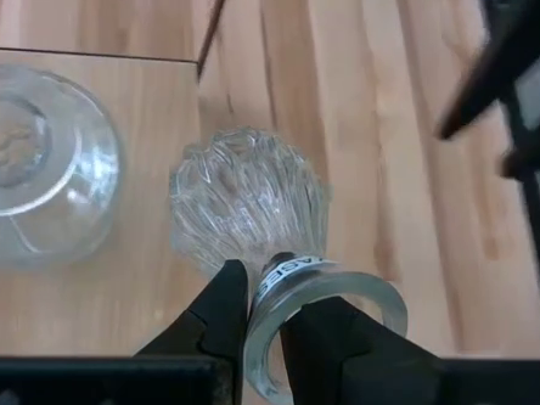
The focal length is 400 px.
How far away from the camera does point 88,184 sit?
12.6 cm

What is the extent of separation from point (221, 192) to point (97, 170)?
0.146ft

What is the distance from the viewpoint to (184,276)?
8.32 inches

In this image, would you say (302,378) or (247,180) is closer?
(302,378)

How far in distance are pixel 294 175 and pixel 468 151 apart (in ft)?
0.926

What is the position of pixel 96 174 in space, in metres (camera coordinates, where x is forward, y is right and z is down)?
(0.129, -0.059, -0.010)

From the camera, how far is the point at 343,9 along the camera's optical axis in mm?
351

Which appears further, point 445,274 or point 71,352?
point 445,274

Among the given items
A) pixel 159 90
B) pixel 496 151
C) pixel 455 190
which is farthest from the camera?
pixel 496 151

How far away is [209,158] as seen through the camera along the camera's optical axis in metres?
0.130

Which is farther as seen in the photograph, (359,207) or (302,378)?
(359,207)

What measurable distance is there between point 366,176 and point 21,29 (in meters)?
0.272

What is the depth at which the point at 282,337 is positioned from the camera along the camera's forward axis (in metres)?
0.095

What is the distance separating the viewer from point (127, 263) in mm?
203

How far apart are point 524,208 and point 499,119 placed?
0.273 feet

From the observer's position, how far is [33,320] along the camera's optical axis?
18.2cm

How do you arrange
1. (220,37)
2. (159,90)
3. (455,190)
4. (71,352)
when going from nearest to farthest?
(71,352) < (159,90) < (220,37) < (455,190)

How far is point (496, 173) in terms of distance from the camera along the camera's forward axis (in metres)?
0.363

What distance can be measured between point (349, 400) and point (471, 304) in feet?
1.001

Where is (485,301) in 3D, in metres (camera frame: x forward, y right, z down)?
(0.329, 0.171, 0.079)

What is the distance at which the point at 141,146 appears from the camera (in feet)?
0.720

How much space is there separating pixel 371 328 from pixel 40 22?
0.983 feet

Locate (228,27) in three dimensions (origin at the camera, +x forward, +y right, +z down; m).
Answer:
(0.309, -0.033, -0.137)
